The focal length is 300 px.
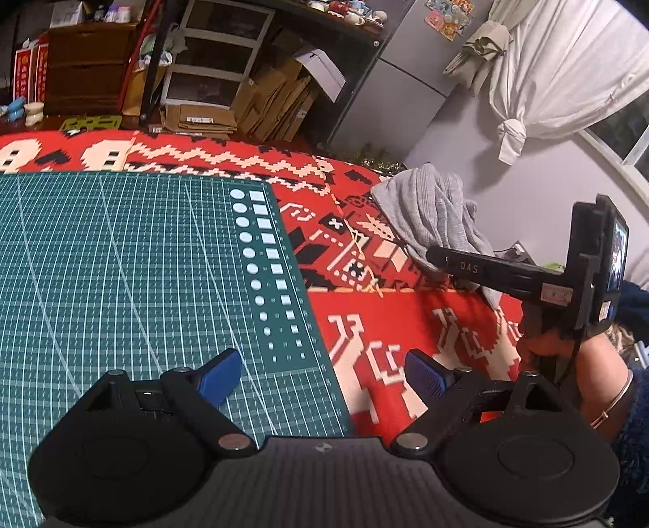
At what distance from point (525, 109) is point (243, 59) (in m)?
1.444

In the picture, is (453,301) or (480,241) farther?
(480,241)

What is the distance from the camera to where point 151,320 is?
0.157 meters

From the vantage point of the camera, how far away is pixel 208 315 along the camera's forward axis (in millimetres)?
176

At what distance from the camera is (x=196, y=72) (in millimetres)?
1213

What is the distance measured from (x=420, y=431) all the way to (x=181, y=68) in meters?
1.769

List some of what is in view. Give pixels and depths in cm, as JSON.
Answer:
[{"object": "green cutting mat", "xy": [122, 264], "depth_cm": 16.8}, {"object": "red cloth", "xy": [406, 325], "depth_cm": 24.9}]

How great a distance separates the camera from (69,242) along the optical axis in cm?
15.4

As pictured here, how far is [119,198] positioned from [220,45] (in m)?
1.557

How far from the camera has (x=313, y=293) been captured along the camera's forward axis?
0.746 feet

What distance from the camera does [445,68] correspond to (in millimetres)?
1195

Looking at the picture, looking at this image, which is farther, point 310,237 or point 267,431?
point 310,237

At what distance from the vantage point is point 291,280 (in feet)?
0.731

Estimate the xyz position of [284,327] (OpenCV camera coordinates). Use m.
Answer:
(-0.026, 0.029, 0.195)

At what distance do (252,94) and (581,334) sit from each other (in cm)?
161.8

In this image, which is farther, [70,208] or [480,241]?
[480,241]

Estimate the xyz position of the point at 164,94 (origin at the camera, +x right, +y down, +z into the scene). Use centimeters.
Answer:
(-86.1, -101.9, 122.5)

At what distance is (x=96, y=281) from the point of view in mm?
152
